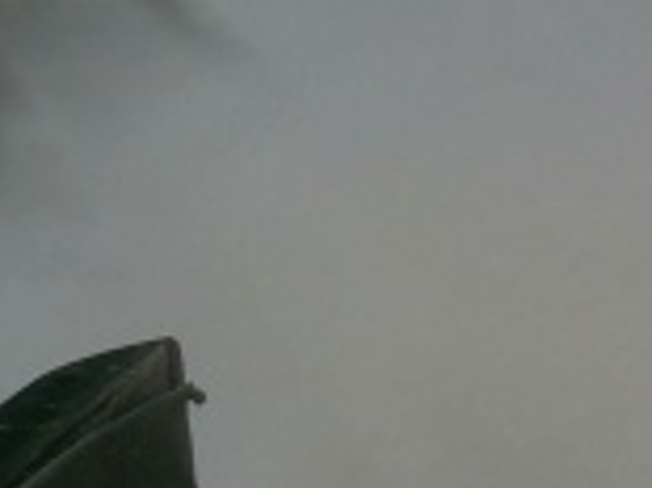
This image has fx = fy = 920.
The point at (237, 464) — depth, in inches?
around 9.1 inches

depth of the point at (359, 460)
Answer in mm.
around 226 millimeters

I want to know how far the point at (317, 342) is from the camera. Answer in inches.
around 10.2 inches

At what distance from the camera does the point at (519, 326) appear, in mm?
around 252 millimeters

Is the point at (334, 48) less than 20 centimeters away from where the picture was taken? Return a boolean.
false

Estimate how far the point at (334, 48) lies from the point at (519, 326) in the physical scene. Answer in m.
around 0.170 meters

